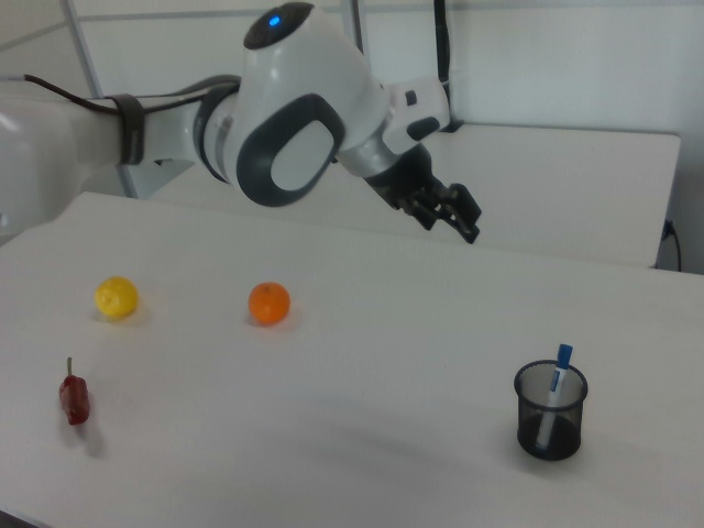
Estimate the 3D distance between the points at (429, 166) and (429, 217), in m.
0.136
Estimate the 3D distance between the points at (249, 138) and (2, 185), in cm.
20.4
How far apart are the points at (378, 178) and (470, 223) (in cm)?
12.3
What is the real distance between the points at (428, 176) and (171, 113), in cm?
27.6
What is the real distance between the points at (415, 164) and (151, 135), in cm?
27.0
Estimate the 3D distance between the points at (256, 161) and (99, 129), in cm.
14.7
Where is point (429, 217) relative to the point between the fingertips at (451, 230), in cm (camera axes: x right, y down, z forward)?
-2.6, -1.8, 1.7
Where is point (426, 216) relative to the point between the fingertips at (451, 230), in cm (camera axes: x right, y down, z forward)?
-3.0, -1.9, 1.3
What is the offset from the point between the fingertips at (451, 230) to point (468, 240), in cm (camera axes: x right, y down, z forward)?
1.4, 1.4, -3.7
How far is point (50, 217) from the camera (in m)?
0.524
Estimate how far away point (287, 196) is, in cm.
62.7
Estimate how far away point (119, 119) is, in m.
0.622
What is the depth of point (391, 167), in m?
0.705
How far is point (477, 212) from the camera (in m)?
0.759
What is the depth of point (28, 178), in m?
0.487
